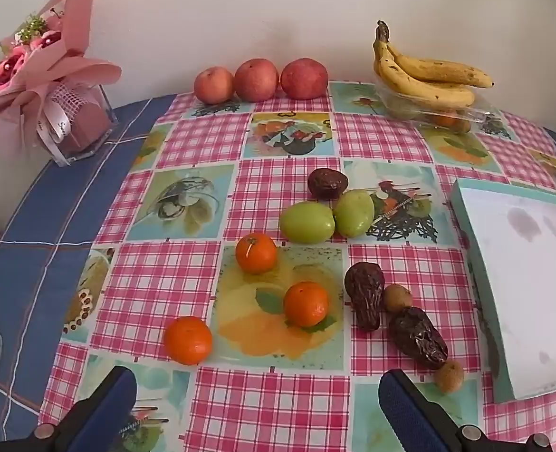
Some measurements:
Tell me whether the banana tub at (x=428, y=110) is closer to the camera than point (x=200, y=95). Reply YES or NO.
YES.
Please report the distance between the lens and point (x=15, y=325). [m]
0.247
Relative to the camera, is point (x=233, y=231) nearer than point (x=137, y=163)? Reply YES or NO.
YES.
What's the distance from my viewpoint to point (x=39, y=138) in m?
0.362
